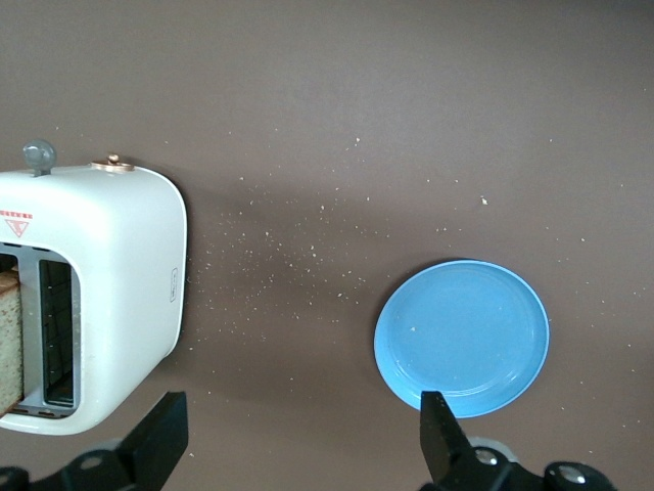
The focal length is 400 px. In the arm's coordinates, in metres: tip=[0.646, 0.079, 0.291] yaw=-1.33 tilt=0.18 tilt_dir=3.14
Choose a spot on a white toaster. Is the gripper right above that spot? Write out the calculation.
White toaster: pixel (94, 232)
Spot straight below the gripper: (332, 235)
Offset right in the image ≈ -0.171 m
Offset up in the image ≈ 0.042 m
Image right, in the arm's axes = (cos(yaw), sin(yaw)) = (cos(-1.33), sin(-1.33)) = (0.238, -0.971)
Image up, in the arm's axes = (-sin(yaw), cos(yaw)) = (0.971, 0.238)
Move = offset right × image right + offset up × image up = -0.171 × (0.238, -0.971) + 0.042 × (0.971, 0.238) = (0.000, 0.176) m
Target = tip + move = (0.646, 0.079) + (0.000, 0.176) = (0.646, 0.255) m
Length of the move = √(0.000² + 0.176²) = 0.176 m
Lined up (within 0.02 m)? 0.176 ≥ 0.02, so no
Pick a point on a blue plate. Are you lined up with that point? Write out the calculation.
Blue plate: pixel (462, 331)
Spot straight below the gripper: (332, 235)
Offset right in the image ≈ 0.151 m
Offset up in the image ≈ -0.117 m
Image right, in the arm's axes = (cos(yaw), sin(yaw)) = (cos(-1.33), sin(-1.33)) = (0.238, -0.971)
Image up, in the arm's axes = (-sin(yaw), cos(yaw)) = (0.971, 0.238)
Move = offset right × image right + offset up × image up = 0.151 × (0.238, -0.971) + (-0.117) × (0.971, 0.238) = (-0.078, -0.174) m
Target = tip + move = (0.646, 0.079) + (-0.078, -0.174) = (0.568, -0.095) m
Length of the move = √((-0.078)² + (-0.174)²) = 0.191 m
Lined up (within 0.02 m)? 0.191 ≥ 0.02, so no
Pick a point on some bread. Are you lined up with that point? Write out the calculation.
Bread: pixel (10, 285)
Spot straight below the gripper: (332, 235)
Offset right in the image ≈ -0.239 m
Offset up in the image ≈ 0.003 m
Image right, in the arm's axes = (cos(yaw), sin(yaw)) = (cos(-1.33), sin(-1.33)) = (0.238, -0.971)
Image up, in the arm's axes = (-sin(yaw), cos(yaw)) = (0.971, 0.238)
Move = offset right × image right + offset up × image up = -0.239 × (0.238, -0.971) + 0.003 × (0.971, 0.238) = (-0.054, 0.233) m
Target = tip + move = (0.646, 0.079) + (-0.054, 0.233) = (0.592, 0.312) m
Length of the move = √((-0.054)² + 0.233²) = 0.239 m
Lined up (within 0.02 m)? 0.239 ≥ 0.02, so no
